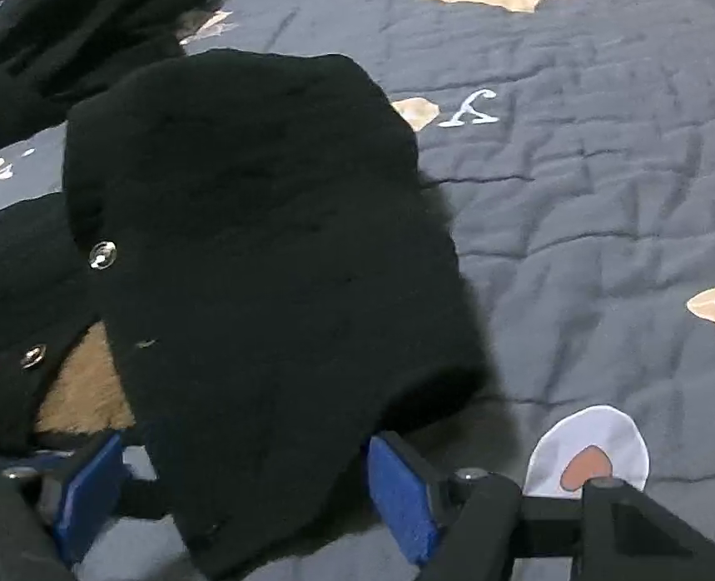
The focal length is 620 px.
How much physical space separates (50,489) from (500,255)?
36.2 cm

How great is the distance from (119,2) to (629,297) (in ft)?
2.667

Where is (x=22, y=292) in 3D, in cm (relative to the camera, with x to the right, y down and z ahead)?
(-24.4, 0.1, 40.7)

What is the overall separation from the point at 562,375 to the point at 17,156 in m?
0.712

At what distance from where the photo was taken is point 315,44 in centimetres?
76.0

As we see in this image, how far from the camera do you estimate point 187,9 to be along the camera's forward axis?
918 mm

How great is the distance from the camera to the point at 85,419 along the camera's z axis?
0.340 metres

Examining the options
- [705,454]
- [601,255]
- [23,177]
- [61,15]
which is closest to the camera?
[705,454]

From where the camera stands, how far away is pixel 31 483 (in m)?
0.087

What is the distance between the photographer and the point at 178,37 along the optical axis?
89.5 cm

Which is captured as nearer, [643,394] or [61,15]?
[643,394]

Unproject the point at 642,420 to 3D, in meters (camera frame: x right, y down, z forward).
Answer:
(0.153, 0.066, 0.298)

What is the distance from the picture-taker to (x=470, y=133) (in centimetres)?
53.0

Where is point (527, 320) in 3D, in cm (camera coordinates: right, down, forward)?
(10.3, 1.7, 36.6)

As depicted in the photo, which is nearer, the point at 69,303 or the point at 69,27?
the point at 69,303

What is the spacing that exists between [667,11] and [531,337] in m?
0.573

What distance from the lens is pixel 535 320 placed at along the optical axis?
36.4cm

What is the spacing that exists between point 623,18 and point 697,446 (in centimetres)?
58.2

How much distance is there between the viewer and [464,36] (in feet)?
2.283

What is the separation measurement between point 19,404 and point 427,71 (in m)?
0.517

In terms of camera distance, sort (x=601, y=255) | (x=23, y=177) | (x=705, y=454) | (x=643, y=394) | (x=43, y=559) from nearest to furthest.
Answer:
(x=43, y=559)
(x=705, y=454)
(x=643, y=394)
(x=601, y=255)
(x=23, y=177)

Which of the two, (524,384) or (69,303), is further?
(69,303)

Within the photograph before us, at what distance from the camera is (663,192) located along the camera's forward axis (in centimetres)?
42.3
